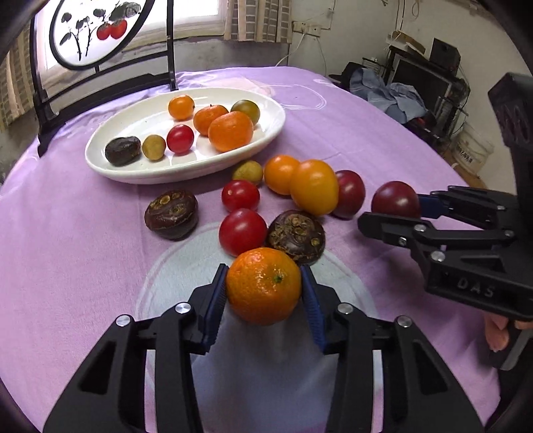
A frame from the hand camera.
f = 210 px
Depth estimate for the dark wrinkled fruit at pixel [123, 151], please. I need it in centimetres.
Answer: Approximately 16.9 centimetres.
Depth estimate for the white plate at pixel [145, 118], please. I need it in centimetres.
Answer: Approximately 25.8 centimetres.
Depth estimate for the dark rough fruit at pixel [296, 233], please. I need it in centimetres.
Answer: Approximately 13.3 centimetres.
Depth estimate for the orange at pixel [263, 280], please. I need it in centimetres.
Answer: Approximately 9.6 centimetres.
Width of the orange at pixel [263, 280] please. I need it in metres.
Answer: Approximately 0.039 metres.
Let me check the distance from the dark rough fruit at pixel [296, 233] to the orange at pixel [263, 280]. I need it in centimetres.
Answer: Approximately 4.7 centimetres.
